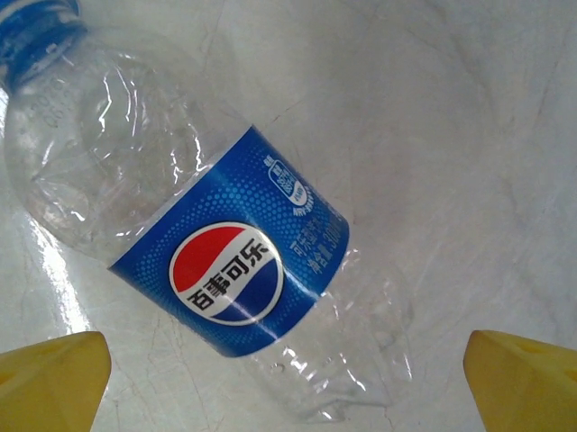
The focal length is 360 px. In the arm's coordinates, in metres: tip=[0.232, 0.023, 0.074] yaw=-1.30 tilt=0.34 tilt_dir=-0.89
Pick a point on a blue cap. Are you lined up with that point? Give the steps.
Blue cap: pixel (36, 31)
Going straight down, the gripper lands at: (241, 260)
Error right in the image ~ -0.056 m
Error up in the image ~ 0.082 m
Image right, in the arm's axes = (cos(yaw), sin(yaw)) = (cos(-1.30), sin(-1.30)) = (0.267, -0.964)
Image up, in the arm's axes = (-sin(yaw), cos(yaw)) = (0.964, 0.267)
Move = error right * image right + error up * image up = -0.056 * (0.267, -0.964) + 0.082 * (0.964, 0.267) = (0.064, 0.076) m
Target = tip + move = (0.232, 0.023) + (0.064, 0.076) = (0.296, 0.099) m
Length of the move = sqrt(0.064**2 + 0.076**2) = 0.099 m
Lined up (within 0.02 m)? 0.099 >= 0.02, so no
